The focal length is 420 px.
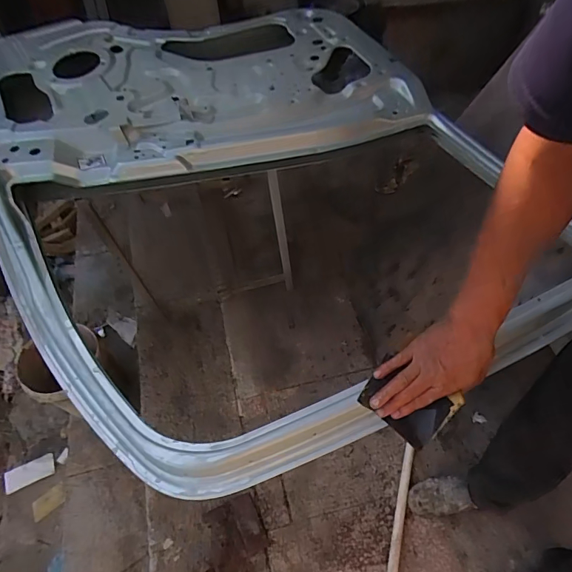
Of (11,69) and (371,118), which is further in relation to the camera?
(11,69)

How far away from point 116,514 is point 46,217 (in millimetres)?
1626

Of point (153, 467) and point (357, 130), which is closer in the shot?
point (153, 467)

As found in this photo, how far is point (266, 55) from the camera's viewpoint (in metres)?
1.195

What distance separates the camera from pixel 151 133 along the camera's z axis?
1.063m

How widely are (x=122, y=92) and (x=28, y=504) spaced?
1397mm

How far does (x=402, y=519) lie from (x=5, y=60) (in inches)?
67.20

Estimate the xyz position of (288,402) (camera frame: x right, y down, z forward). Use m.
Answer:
(0.009, 0.375, 1.286)

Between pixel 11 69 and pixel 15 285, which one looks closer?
pixel 15 285

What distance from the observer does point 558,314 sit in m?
0.680

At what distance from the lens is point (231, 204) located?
191.0cm

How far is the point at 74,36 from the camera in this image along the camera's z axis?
1.359 metres

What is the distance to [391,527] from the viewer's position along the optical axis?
104.2 centimetres

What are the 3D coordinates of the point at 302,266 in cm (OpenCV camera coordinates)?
(6.5, -6.3, 160.6)

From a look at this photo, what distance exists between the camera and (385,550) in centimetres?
100.8

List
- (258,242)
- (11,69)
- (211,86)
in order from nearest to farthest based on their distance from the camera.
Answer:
(211,86)
(11,69)
(258,242)

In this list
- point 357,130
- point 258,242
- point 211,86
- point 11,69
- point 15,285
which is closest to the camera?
point 15,285

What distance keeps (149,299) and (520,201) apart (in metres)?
1.325

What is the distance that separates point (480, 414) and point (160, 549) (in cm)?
100.6

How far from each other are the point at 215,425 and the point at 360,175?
1.215 m

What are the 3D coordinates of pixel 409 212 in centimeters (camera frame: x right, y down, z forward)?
(41.3, -23.2, 142.3)

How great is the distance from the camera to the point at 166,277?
1722 millimetres

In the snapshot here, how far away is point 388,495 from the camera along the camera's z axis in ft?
3.607
